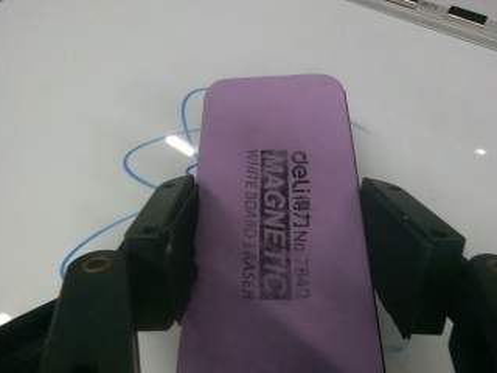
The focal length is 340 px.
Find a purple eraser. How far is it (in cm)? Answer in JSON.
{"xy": [281, 314], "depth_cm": 7.7}
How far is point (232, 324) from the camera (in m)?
0.077
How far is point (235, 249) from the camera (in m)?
0.084
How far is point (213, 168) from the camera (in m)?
0.093
